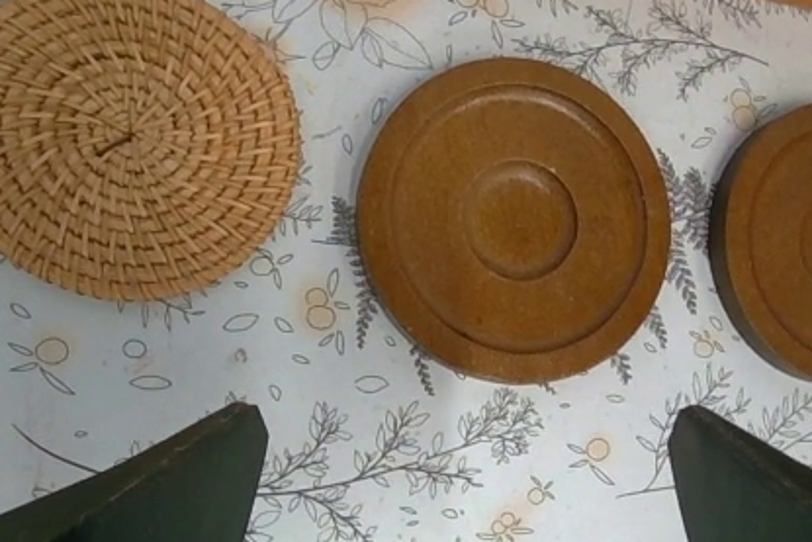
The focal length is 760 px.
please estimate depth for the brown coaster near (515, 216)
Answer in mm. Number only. 257
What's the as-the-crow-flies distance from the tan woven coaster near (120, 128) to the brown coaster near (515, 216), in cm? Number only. 12.5
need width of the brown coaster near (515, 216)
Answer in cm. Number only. 10.7
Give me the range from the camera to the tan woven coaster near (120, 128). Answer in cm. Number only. 22.2
